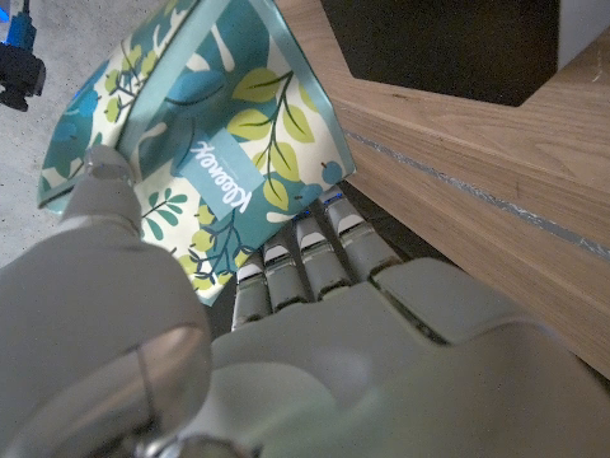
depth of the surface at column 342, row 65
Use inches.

Approximately 18.4 in

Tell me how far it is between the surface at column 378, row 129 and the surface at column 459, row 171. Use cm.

Approximately 16.7 cm

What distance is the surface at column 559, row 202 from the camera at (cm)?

Approximately 28.7 cm

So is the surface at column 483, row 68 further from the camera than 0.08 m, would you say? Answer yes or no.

Yes

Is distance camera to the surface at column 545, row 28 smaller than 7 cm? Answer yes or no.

No

